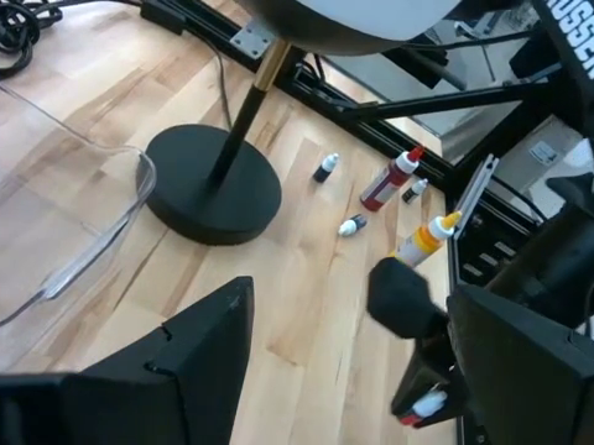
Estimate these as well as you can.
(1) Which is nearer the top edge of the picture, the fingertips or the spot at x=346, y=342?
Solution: The fingertips.
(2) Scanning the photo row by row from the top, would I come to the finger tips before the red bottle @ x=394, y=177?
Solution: No.
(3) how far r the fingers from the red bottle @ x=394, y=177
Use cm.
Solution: Approx. 44.4 cm.
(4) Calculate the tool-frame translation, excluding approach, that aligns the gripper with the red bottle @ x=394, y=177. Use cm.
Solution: Right: 8.9 cm, down: 6.6 cm.
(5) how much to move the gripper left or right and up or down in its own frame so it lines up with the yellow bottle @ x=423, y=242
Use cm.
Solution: Right: 11.5 cm, down: 12.8 cm.
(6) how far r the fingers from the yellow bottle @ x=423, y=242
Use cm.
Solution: Approx. 39.2 cm.
